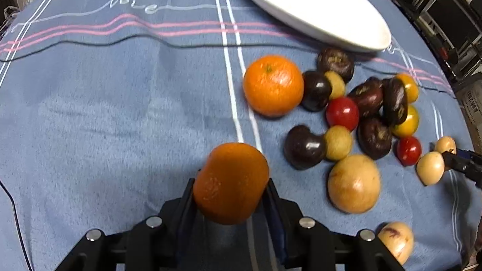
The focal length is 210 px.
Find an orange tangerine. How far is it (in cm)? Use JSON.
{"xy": [231, 182], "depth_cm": 9.3}
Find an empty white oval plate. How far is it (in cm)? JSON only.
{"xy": [310, 1], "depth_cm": 25.7}
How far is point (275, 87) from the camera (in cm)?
13.7
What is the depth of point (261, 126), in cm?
16.0
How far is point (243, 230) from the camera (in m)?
0.12
